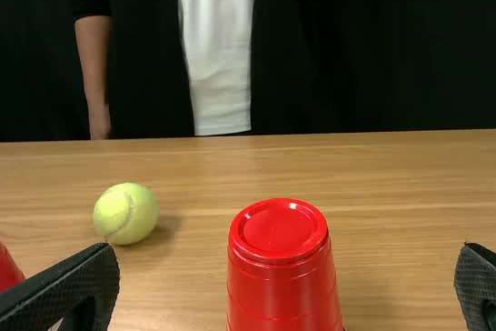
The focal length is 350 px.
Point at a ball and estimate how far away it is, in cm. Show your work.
Location: (125, 214)
Opposite edges: (94, 213), (158, 213)
Size in pixels = 158 - 94 = 64 px
True size ≈ 6.4 cm
Distance = focal length × true size / size in pixels = 350 × 6.4 / 64 = 35.0 cm
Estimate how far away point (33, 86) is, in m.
0.77
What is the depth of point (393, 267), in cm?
33.3
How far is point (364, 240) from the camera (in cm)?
37.0
